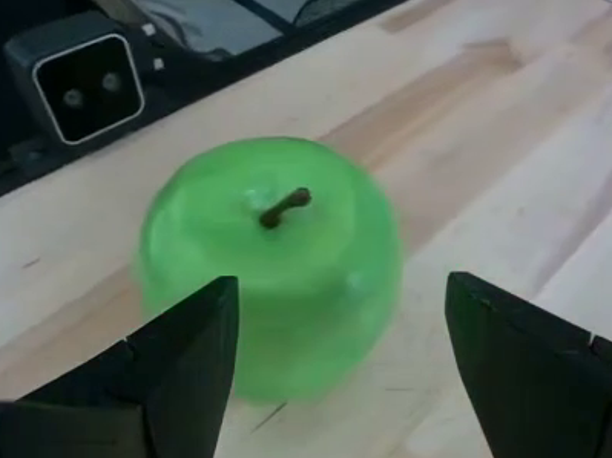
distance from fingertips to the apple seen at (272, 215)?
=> Estimated at 3.4 centimetres.
